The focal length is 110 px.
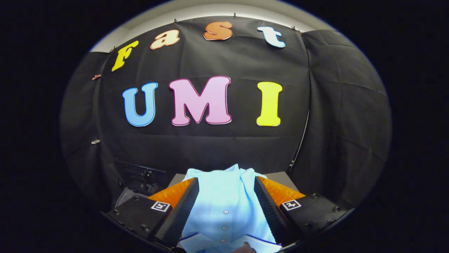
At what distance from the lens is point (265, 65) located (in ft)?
1.871

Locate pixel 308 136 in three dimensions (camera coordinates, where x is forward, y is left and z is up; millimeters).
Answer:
(654, -565, -39)

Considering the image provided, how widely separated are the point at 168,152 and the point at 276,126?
2.356ft

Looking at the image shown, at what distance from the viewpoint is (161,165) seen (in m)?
0.700

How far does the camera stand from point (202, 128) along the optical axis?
25.64 inches

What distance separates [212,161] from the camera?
705 millimetres

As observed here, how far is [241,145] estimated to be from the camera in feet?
2.261

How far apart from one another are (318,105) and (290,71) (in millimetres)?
325

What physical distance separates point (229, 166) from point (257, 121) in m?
0.375

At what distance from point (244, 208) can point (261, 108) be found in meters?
0.586

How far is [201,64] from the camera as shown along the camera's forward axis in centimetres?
55.4

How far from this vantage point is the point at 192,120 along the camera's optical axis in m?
0.636

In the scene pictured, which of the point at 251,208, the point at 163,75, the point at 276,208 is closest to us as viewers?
the point at 276,208

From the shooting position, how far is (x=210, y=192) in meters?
0.235

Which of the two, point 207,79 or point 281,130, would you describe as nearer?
point 207,79

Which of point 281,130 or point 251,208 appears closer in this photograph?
point 251,208

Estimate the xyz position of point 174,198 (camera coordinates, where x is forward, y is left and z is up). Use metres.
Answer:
(0.087, 0.053, -0.077)

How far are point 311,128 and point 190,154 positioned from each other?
832mm

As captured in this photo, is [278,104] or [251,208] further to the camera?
[278,104]

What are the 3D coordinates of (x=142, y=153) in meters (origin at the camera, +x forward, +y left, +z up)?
(0.669, 0.630, -0.188)

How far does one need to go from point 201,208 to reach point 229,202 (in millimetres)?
64

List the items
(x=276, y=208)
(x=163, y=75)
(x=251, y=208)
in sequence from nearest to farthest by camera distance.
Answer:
(x=276, y=208) < (x=251, y=208) < (x=163, y=75)

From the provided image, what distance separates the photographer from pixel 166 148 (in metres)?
0.670
